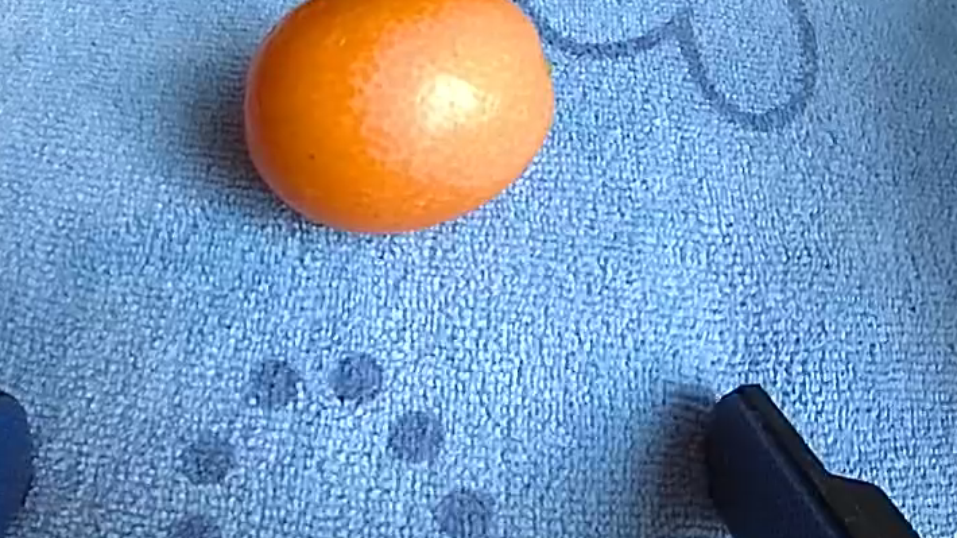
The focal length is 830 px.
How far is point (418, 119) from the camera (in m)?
0.105
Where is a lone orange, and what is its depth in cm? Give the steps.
Pixel: (399, 100)
Endpoints: (244, 103), (554, 103)
Apparent size = 554 - 244 = 310 px
Actual size ~ 4.3 cm
Depth = focal length * actual size / apparent size = 830 * 4.3 / 310 = 11.5 cm
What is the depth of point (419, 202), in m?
0.110
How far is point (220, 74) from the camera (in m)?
0.145
